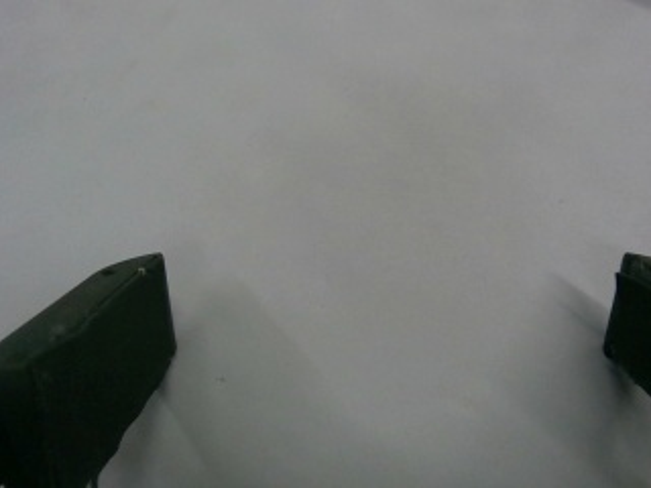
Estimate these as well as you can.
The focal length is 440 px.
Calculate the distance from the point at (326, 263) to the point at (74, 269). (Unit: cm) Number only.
6
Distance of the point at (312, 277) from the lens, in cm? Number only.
10
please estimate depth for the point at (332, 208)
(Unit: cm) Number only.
11
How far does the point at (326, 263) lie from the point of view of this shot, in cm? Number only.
10
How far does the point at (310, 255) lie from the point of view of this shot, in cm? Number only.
11
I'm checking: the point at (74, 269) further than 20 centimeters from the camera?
no
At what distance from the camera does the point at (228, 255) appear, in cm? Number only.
11
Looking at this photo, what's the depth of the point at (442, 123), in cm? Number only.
12
